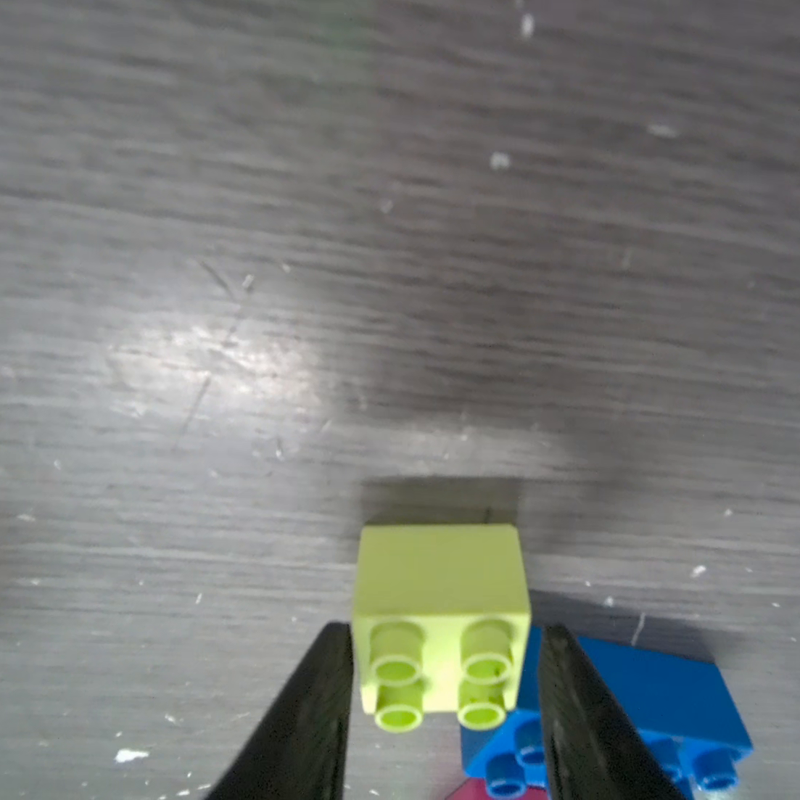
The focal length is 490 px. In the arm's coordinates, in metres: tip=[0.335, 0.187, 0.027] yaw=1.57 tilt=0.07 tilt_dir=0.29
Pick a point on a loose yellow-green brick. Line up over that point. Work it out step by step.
Loose yellow-green brick: pixel (437, 569)
Spot straight below the gripper: (460, 647)
Gap right in the picture ≈ -0.004 m
Gap up in the picture ≈ 0.015 m
Picture right, in the arm's axes = (cos(yaw), sin(yaw)) = (cos(1.57), sin(1.57)) = (0.001, 1.000)
Picture up, in the arm's axes = (-sin(yaw), cos(yaw)) = (-1.000, 0.001)
Move = gap right × picture right + gap up × picture up = -0.004 × (0.001, 1.000) + 0.015 × (-1.000, 0.001) = (-0.015, -0.004) m
Target = tip + move = (0.335, 0.187) + (-0.015, -0.004) = (0.320, 0.183) m
Distance to move = √((-0.015)² + (-0.004)²) = 0.016 m
Lined up to begin with (within 0.02 m)? 0.016 < 0.02, so yes
